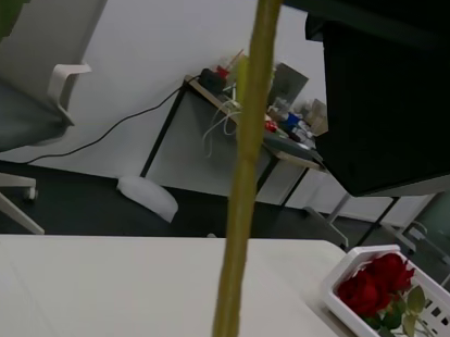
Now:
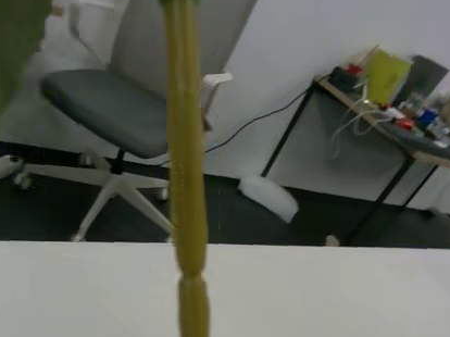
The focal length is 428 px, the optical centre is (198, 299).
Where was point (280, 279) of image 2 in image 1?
[92, 269]
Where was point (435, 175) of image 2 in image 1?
[307, 177]
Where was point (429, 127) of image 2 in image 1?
[294, 130]
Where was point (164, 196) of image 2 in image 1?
[32, 195]
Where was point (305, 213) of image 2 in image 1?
[184, 212]
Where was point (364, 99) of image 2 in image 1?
[233, 101]
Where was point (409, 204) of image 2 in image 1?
[287, 204]
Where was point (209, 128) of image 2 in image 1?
[69, 122]
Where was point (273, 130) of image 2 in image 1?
[148, 130]
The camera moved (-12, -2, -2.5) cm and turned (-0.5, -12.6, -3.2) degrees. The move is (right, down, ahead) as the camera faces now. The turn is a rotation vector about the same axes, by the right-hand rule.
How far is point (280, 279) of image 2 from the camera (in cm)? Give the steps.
Match in image 1: (92, 269)
Lens distortion: small
Without the rotation = (92, 269) rotated by (0.5, 12.6, 3.2) degrees = (190, 263)
Shift in x = 190 - 280 = -90 px
Pixels from centre = 190 - 198 = -8 px
Depth = (focal length × move right - pixels from centre × move ahead) / shift = (428 × (-12) - (-8) × (-2.5)) / (-90) = (-5136 - 20) / (-90) = -5156 / (-90) = 57.3 cm
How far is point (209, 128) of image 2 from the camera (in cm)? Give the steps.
Match in image 1: (69, 122)
Lens distortion: small
Without the rotation = (69, 122) rotated by (0.5, 12.6, 3.2) degrees = (176, 120)
Shift in x = 176 - 209 = -33 px
Pixels from centre = 176 - 198 = -22 px
Depth = (focal length × move right - pixels from centre × move ahead) / shift = (428 × (-12) - (-22) × (-2.5)) / (-33) = (-5136 - 55) / (-33) = -5191 / (-33) = 157.3 cm
